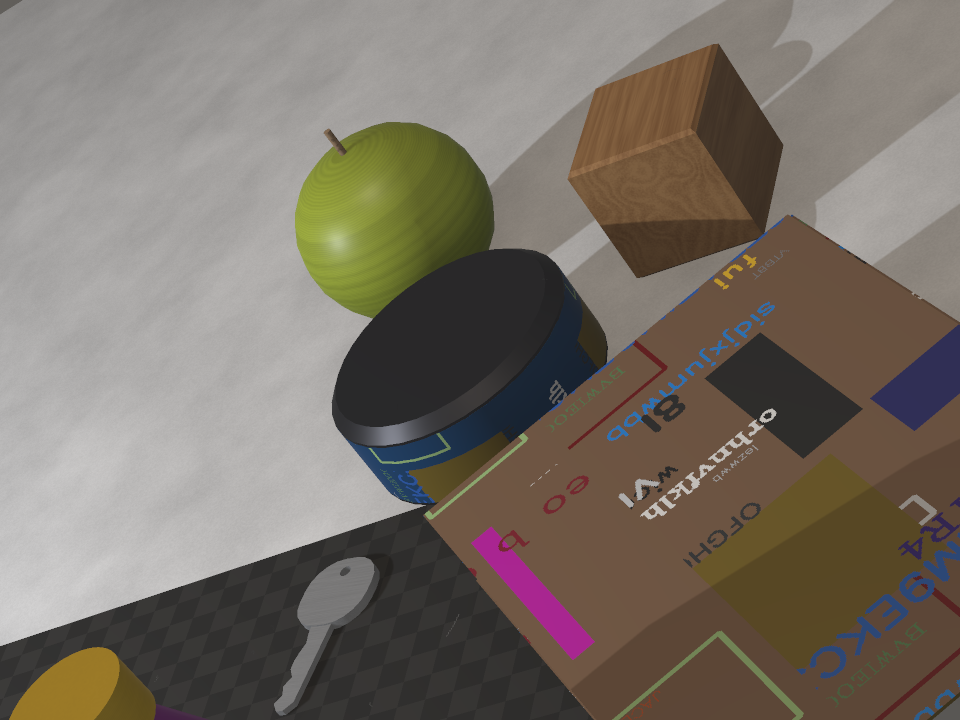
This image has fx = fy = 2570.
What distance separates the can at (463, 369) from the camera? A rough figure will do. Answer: It's about 0.77 meters away.
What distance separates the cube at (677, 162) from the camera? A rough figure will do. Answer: It's about 0.79 meters away.
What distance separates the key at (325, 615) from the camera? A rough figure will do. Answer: It's about 0.78 meters away.
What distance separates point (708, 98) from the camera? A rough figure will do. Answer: It's about 0.79 meters away.
